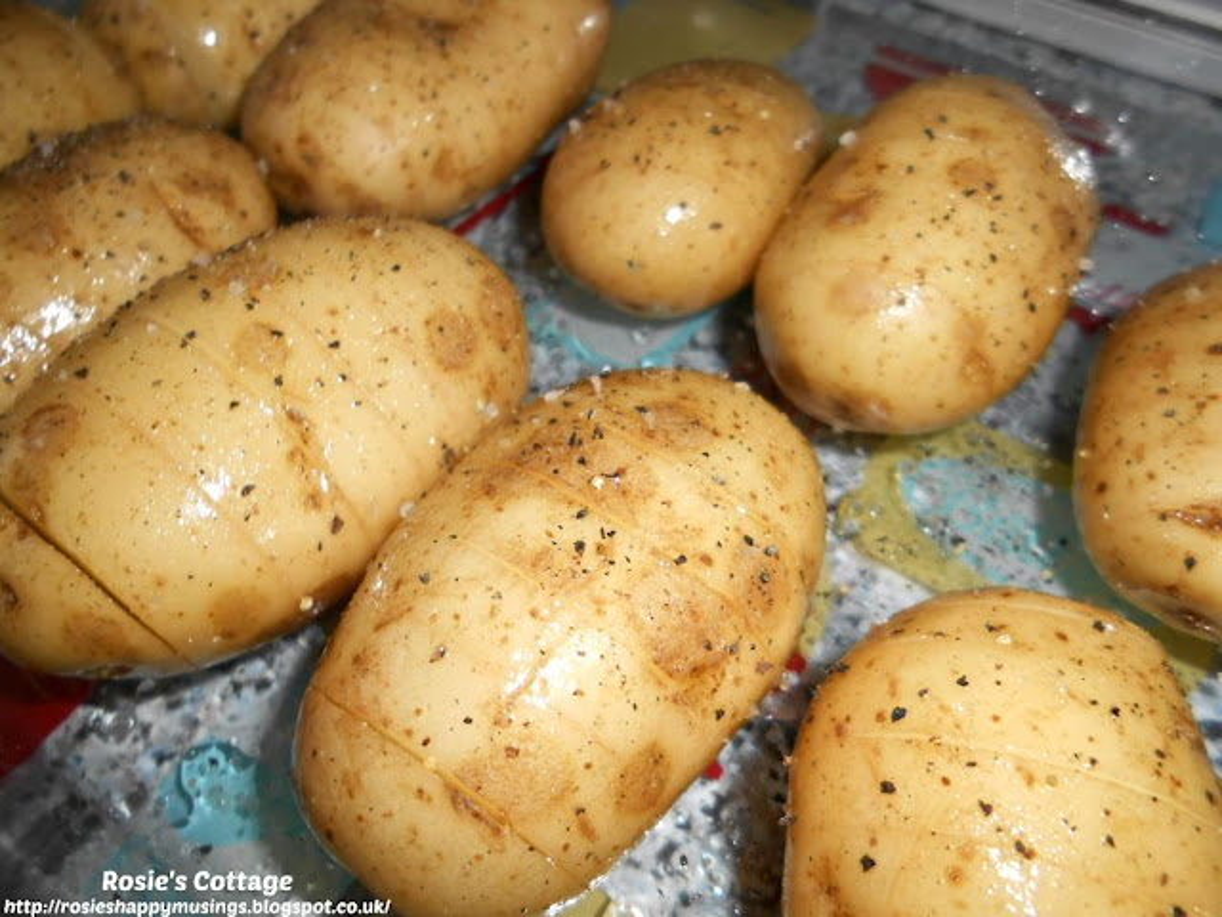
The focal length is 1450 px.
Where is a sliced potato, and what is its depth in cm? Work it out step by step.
Pixel: (927, 258)
Endpoints: (808, 411), (1041, 109)
Size in pixels = √((1041 − 808)² + (411 − 109)²) = 381 px
Real size ≈ 6.8 cm
Depth = focal length × real size / size in pixels = 1450 × 6.8 / 381 = 25.9 cm
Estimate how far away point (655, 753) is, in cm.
21.9
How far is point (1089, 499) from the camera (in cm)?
24.7
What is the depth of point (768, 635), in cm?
22.9
